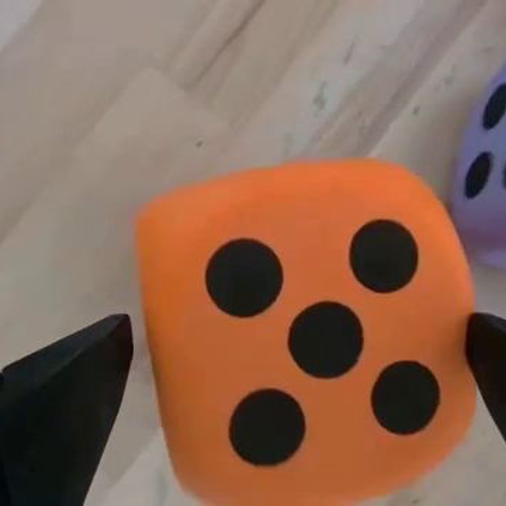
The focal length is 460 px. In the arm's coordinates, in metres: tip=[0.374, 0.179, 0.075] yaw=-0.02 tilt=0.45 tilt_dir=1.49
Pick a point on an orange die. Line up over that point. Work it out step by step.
Orange die: pixel (307, 338)
Going straight down, the gripper lands at: (298, 333)
Error right in the image ≈ 0.001 m
Error up in the image ≈ 0.000 m
Image right, in the arm's axes = (cos(yaw), sin(yaw)) = (cos(-0.02), sin(-0.02)) = (1.000, -0.020)
Image up, in the arm's axes = (-sin(yaw), cos(yaw)) = (0.020, 1.000)
Move = error right · image right + error up · image up = 0.001 · (1.000, -0.020) + 0.000 · (0.020, 1.000) = (0.001, 0.000) m
Target = tip + move = (0.374, 0.179) + (0.001, 0.000) = (0.375, 0.179) m
Distance to move = √(0.001² + 0.000²) = 0.001 m
Lined up before moving (within 0.02 m)? 0.001 < 0.02, so yes
